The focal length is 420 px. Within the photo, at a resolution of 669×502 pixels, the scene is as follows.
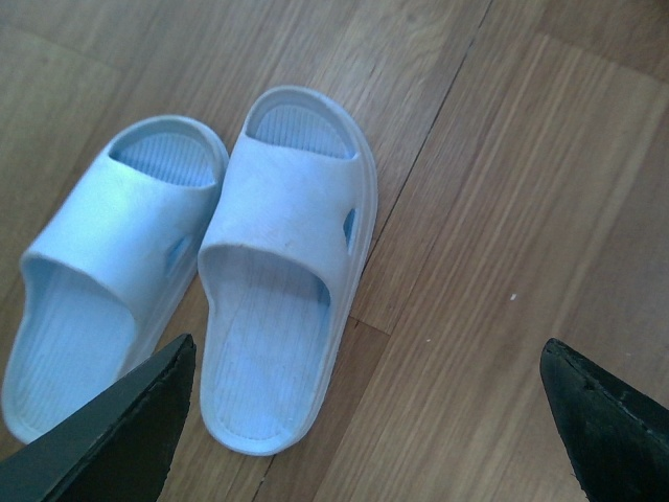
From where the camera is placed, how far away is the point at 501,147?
11.07 inches

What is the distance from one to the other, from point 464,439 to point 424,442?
0.025 m

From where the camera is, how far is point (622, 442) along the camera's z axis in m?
0.074

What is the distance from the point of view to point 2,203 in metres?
0.301

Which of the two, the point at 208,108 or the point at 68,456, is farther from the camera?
the point at 208,108

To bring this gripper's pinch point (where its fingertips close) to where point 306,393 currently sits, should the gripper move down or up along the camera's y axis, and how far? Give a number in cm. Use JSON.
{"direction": "down", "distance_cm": 6.3}

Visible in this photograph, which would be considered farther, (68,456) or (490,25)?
(490,25)

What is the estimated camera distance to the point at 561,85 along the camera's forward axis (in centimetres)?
28.3

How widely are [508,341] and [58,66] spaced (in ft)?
1.250

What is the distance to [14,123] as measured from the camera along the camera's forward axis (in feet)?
1.012

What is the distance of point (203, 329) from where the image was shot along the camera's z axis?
0.917 feet

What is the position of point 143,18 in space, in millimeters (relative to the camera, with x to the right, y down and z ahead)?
(-144, -180, 311)

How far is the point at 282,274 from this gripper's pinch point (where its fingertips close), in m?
0.168

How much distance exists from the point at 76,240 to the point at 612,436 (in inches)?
9.98

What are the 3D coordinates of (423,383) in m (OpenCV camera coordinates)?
(0.058, 0.083, 0.270)

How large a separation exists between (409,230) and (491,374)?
0.354 ft

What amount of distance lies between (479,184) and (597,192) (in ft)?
0.256

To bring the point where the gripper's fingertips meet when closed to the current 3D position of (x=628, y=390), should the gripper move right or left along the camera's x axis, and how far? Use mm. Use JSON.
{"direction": "right", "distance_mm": 48}

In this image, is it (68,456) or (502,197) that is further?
(502,197)

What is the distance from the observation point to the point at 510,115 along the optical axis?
28.3cm

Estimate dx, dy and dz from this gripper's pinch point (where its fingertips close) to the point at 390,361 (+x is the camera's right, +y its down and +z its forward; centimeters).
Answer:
(2.8, 4.6, 17.2)

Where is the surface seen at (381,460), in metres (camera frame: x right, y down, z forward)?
(0.030, 0.132, 0.266)

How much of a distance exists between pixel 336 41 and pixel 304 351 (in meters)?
0.218

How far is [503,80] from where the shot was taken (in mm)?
286

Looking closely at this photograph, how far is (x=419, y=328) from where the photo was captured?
10.77 inches
